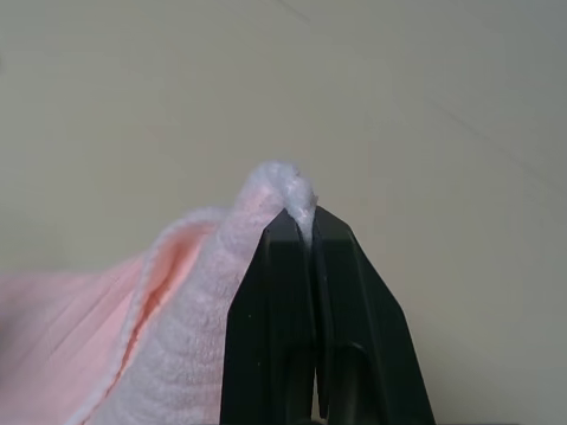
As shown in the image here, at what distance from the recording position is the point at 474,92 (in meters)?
0.427

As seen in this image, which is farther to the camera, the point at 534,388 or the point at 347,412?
the point at 534,388

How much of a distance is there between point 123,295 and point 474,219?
25.8 cm

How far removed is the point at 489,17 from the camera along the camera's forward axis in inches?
19.31

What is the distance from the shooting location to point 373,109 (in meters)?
0.412

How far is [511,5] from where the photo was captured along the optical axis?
1.652 ft

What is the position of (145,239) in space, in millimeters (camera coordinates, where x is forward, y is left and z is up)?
(340, 102, -20)

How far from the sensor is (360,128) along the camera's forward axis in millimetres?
400

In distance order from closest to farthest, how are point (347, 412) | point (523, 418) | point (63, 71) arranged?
point (347, 412)
point (523, 418)
point (63, 71)

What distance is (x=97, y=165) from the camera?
0.372 metres

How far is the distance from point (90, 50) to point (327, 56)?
0.768ft

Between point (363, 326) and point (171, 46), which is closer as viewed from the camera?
point (363, 326)

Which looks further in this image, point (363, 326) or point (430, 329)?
point (430, 329)

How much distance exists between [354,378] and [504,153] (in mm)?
359

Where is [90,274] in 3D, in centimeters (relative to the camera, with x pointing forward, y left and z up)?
(31.5, 13.2, -4.2)

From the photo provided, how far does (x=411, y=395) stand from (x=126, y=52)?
0.452m

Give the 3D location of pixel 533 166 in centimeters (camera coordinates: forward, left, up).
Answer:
(38.2, -20.2, 3.8)

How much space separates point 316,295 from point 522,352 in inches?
10.68

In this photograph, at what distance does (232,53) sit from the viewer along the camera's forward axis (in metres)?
0.450

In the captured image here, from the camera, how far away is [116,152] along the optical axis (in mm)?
380

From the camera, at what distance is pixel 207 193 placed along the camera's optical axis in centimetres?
36.3

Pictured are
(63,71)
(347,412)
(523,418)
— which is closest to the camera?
(347,412)

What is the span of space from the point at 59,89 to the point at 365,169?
286mm
